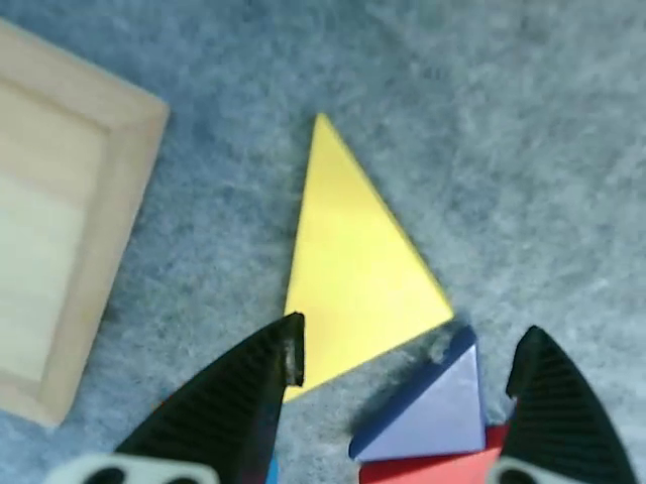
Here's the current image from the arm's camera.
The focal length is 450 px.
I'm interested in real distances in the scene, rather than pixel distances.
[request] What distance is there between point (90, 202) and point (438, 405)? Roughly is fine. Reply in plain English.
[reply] It's about 123 millimetres.
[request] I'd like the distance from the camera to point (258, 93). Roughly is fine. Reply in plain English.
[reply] Point (258, 93) sits about 116 millimetres away.
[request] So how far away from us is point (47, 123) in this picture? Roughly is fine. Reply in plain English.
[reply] 117 millimetres, roughly.
